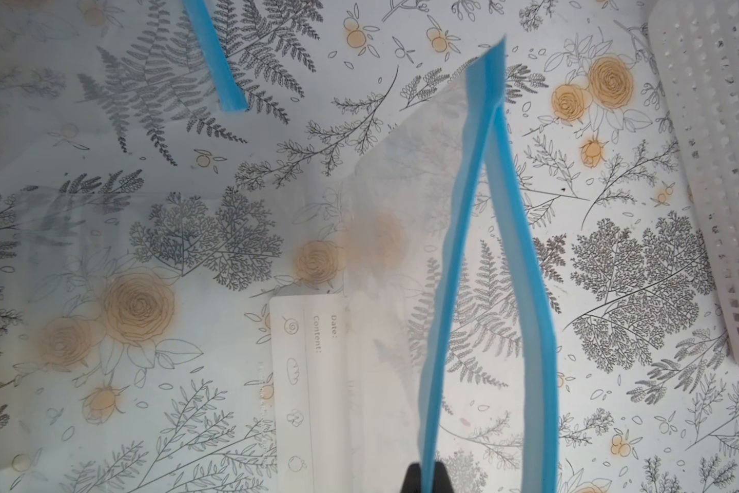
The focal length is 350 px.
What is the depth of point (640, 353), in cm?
26.0
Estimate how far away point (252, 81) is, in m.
0.220
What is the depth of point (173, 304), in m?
0.208
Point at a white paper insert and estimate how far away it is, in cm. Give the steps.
Position in the image: (308, 318)
Endpoints: (275, 420), (348, 417)
Apparent size = sqrt((348 - 275)**2 + (420 - 417)**2) = 73 px
True size ~ 4.5 cm
Distance = focal length * true size / apparent size = 350 * 4.5 / 73 = 21.6 cm
